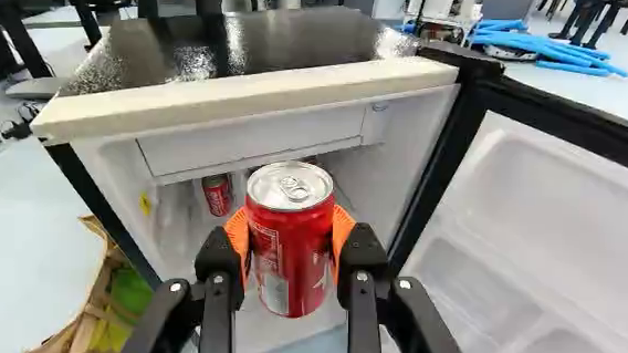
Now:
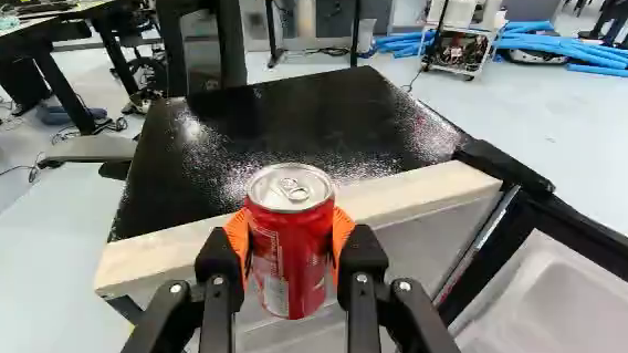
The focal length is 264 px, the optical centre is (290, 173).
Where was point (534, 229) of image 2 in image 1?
[487, 111]
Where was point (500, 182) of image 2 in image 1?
[457, 68]
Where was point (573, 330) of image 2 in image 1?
[526, 206]
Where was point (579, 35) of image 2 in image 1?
[549, 36]
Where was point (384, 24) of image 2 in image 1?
[367, 16]
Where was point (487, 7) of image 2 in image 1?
[464, 1]
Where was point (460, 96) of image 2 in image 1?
hidden
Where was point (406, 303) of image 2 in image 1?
on the gripper
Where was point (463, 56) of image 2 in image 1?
hidden
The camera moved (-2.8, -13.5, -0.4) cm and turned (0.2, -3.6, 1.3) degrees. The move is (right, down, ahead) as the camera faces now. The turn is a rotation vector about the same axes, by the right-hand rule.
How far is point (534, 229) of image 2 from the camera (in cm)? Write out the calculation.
Same point in image 1: (487, 111)
Lens distortion: small
Without the rotation = (487, 111) rotated by (-0.2, 3.6, -1.3) degrees = (512, 104)
Parallax in y = 104 − 229 = -125 px
Pixels from centre = 104 − 173 = -69 px
Depth = (focal length × move down − pixels from centre × move ahead) / parallax = (264 × (-13.5) − (-69) × (-0.4)) / (-125) = (-3564 − 27.6) / (-125) = -3591.6 / (-125) = 28.7 cm
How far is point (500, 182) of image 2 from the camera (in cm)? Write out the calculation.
Same point in image 1: (457, 68)
Lens distortion: small
Without the rotation = (457, 68) rotated by (-0.2, 3.6, -1.3) degrees = (478, 60)
Parallax in y = 60 − 182 = -122 px
Pixels from centre = 60 − 173 = -113 px
Depth = (focal length × move down − pixels from centre × move ahead) / parallax = (264 × (-13.5) − (-113) × (-0.4)) / (-122) = (-3564 − 45.2) / (-122) = -3609.2 / (-122) = 29.6 cm
